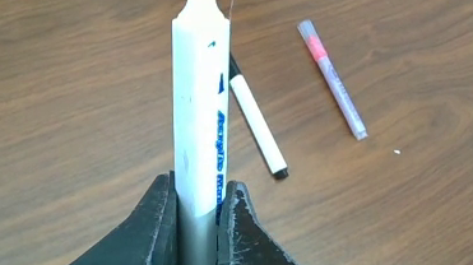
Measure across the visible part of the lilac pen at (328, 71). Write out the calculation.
Physical size ≈ 12.0 cm
Edges: (302, 21), (363, 138)
Apparent size = √((363 - 302)² + (138 - 21)²) = 132 px
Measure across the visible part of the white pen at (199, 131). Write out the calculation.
Physical size ≈ 1.2 cm
Edges: (174, 131), (227, 131)
Apparent size = 227 - 174 = 53 px
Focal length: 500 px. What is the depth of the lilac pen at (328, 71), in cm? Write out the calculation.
Depth = focal length × physical size / apparent size = 500 × 12.0 / 132 = 45.5 cm
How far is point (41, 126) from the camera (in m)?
0.369
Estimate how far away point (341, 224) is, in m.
0.398
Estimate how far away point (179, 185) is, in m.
0.122
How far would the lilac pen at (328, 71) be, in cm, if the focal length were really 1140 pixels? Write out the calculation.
Depth = focal length × physical size / apparent size = 1140 × 12.0 / 132 = 103.6 cm
